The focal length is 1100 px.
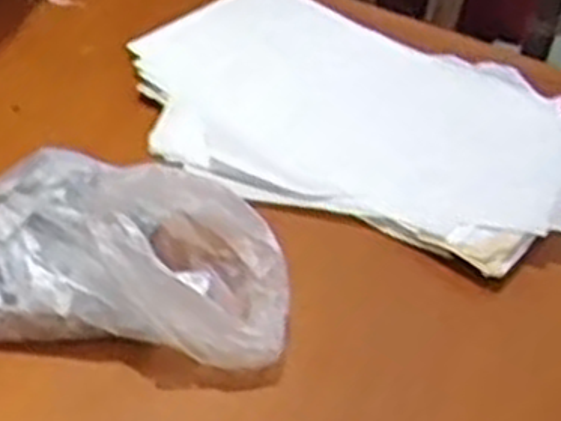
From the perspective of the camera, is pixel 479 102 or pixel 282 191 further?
pixel 479 102

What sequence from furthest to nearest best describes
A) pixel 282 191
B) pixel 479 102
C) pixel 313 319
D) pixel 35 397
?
pixel 479 102
pixel 282 191
pixel 313 319
pixel 35 397

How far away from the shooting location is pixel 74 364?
82.7cm

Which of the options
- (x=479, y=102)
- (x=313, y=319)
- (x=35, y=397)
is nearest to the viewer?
(x=35, y=397)

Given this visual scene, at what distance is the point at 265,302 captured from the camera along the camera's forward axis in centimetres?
85.9

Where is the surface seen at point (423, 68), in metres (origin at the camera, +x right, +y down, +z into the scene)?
(0.148, -0.147, 1.153)

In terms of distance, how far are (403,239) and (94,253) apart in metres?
0.285

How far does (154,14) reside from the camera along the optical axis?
3.866 ft

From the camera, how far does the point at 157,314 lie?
0.806m

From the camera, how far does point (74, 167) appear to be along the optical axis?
0.875 metres

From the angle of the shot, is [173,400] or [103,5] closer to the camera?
[173,400]

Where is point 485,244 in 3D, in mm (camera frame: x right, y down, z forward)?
(175, 29, 948)

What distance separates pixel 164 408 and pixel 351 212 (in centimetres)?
26.6

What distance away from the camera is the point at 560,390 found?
2.866 feet

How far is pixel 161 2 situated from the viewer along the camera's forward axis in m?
1.189

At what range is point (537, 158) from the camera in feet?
3.532

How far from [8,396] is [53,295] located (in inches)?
3.19

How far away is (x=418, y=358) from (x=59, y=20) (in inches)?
21.55

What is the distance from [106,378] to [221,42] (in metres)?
0.454

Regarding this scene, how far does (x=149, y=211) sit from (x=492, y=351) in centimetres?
30.0

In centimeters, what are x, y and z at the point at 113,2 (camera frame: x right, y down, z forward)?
(-17.9, -22.3, 118.1)

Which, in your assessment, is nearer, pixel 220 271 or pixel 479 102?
pixel 220 271

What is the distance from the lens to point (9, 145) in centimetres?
102.4
